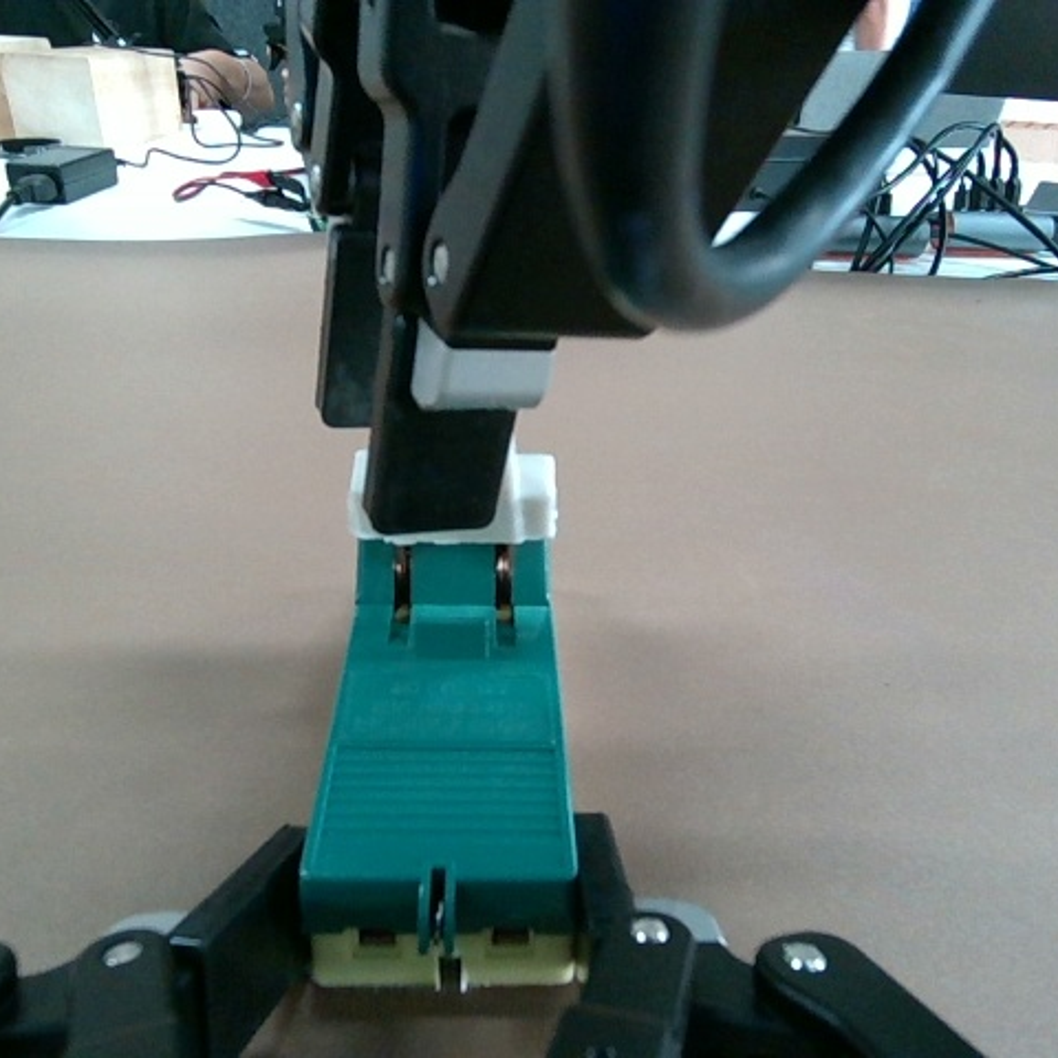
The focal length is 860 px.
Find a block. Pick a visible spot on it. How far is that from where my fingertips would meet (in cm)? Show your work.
Where the fingertips would meet: pixel (440, 861), depth ~ 16.4 cm
Block: pixel (87, 98), depth ~ 87.1 cm
Forward = object depth - fingertip depth = 87.1 - 16.4 = 70.7 cm
Right of the fingertips ~ -40.8 cm
Down from the fingertips ~ -51.5 cm
Straight-line distance = sqrt(forward**2 + right**2 + down**2) = sqrt(70.7**2 + (-40.8)**2 + (-51.5)**2) = 96.5 cm
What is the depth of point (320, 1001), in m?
0.137
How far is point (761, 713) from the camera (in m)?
0.200
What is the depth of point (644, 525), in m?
0.274
